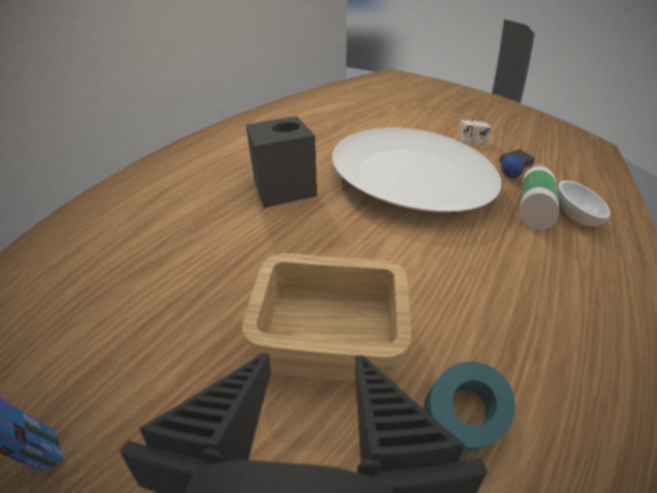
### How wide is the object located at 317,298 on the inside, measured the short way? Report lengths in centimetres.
6.1 cm

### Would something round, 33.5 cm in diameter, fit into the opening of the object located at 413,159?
No

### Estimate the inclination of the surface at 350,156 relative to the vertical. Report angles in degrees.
61°

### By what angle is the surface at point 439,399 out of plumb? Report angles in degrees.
90°

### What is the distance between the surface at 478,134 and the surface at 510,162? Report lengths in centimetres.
12.2 cm

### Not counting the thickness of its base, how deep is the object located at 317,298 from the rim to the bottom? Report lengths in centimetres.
3.2 cm

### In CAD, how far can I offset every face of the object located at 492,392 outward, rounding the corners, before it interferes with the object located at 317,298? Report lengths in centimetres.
2.6 cm

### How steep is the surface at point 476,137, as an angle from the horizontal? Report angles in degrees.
90°

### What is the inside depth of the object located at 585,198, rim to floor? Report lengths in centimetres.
2.5 cm

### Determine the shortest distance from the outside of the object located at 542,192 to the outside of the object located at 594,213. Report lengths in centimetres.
0.6 cm

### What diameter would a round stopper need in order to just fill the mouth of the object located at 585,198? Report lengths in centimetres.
8.1 cm

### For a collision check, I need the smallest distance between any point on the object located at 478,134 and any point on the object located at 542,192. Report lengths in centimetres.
13.1 cm

